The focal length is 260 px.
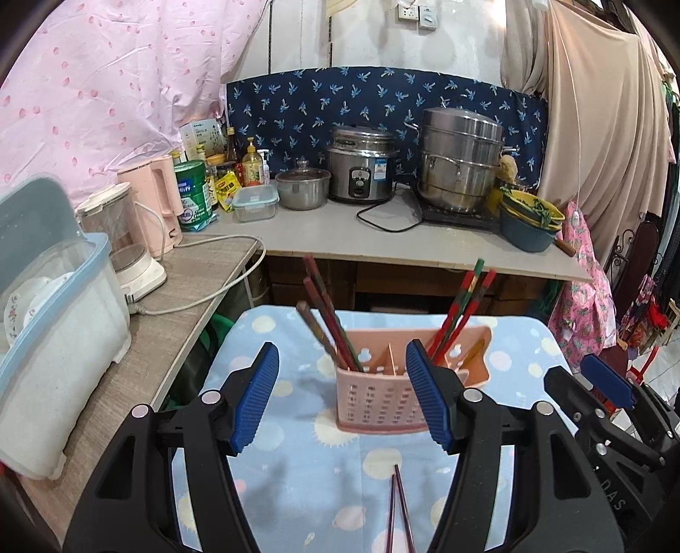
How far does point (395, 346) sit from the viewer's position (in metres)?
0.300

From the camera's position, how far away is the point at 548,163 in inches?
30.84

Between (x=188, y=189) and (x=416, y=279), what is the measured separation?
29.07 inches

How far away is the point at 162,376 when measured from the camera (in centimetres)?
29.8

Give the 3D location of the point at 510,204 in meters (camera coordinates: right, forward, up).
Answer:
(0.530, 0.674, 0.224)

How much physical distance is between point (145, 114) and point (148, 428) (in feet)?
2.854

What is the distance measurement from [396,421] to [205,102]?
1216 millimetres

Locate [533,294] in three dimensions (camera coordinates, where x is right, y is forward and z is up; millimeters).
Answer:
(722, 786, -70)

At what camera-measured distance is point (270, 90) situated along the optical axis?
2.935ft

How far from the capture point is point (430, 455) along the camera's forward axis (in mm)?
278

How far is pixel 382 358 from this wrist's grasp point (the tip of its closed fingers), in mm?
199

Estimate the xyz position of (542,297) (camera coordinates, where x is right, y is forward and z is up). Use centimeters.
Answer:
(78.9, 80.2, -8.3)

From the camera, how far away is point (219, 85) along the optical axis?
78.6 centimetres

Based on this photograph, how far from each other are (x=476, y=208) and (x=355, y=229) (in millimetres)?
424

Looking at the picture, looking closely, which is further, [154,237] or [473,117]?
[473,117]

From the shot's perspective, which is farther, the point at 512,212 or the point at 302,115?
the point at 302,115

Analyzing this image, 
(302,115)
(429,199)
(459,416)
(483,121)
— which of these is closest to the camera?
(459,416)

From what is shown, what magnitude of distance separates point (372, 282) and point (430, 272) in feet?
0.595

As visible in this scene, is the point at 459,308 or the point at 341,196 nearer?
the point at 459,308

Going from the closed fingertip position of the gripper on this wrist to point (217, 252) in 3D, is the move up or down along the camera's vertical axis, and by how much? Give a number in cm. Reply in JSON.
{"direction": "up", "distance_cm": 9.2}

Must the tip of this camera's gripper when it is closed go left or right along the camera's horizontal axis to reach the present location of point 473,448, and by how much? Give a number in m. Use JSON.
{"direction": "right", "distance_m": 0.034}

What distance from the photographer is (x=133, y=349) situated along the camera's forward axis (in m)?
0.325

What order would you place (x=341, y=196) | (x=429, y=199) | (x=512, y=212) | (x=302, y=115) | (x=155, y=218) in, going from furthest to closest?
(x=302, y=115), (x=341, y=196), (x=429, y=199), (x=512, y=212), (x=155, y=218)

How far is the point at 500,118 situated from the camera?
0.834 meters

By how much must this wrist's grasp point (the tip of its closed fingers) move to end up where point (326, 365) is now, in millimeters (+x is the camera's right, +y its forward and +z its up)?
(-24, 282, -112)

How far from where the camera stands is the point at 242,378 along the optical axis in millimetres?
85

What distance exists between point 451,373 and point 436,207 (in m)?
0.800
